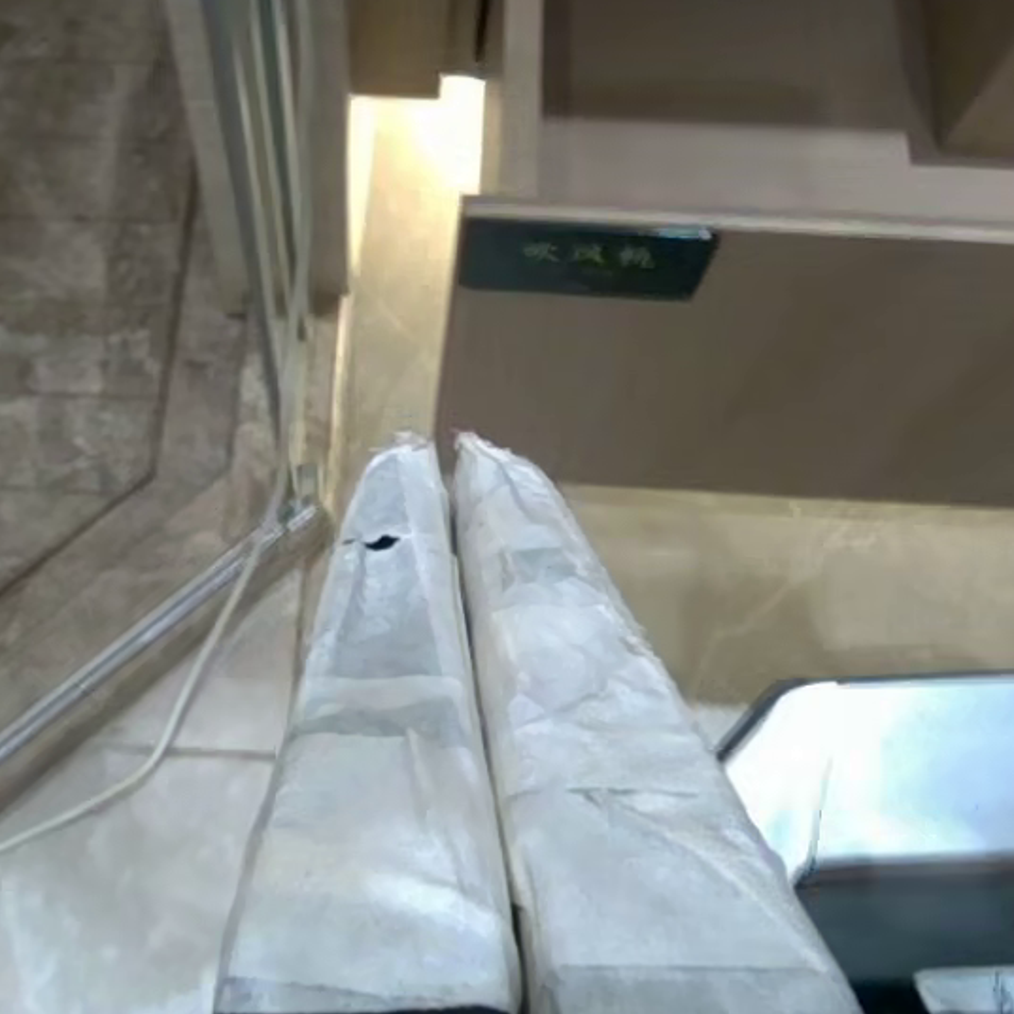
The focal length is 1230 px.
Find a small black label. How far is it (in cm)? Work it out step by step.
Position in the image: (588, 257)
Endpoints: (458, 252), (709, 265)
Span in the image = sqrt((709 - 458)^2 + (265 - 252)^2) = 251 px
Physical span: about 8.8 cm
Depth = focal length * physical span / span in the image = 1230 * 8.8 / 251 = 43.1 cm
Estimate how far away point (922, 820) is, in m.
0.508
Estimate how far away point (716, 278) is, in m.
0.435
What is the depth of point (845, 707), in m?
0.526
